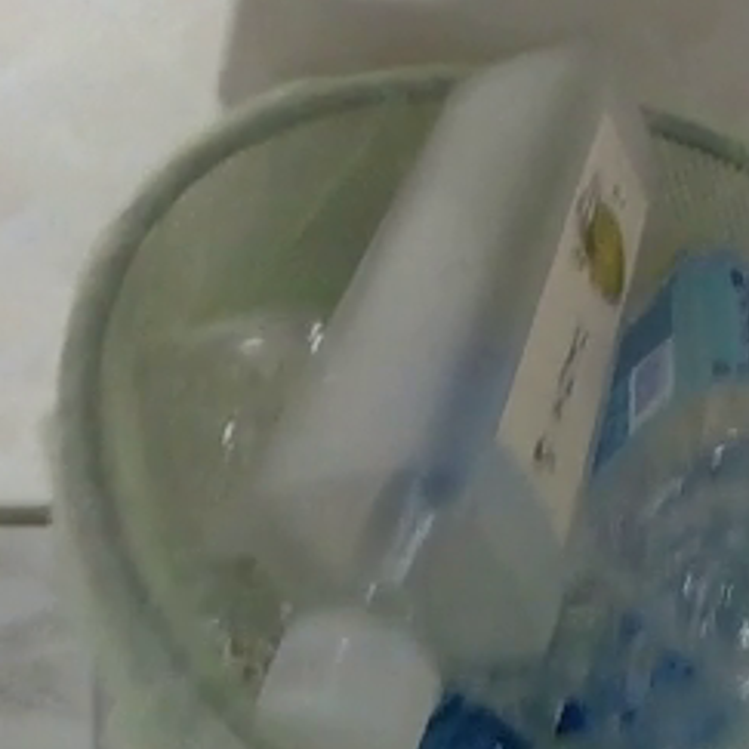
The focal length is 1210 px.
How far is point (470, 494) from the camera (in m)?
0.23
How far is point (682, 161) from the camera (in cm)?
40.5
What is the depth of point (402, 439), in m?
0.23
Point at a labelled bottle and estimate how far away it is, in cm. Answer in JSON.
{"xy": [414, 497], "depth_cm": 23.0}
